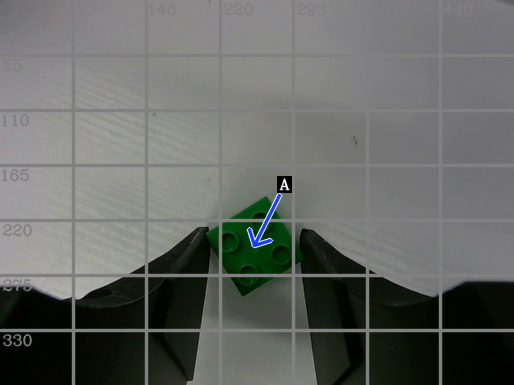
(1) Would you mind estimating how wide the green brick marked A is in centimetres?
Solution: 3
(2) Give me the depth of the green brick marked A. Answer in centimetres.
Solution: 14
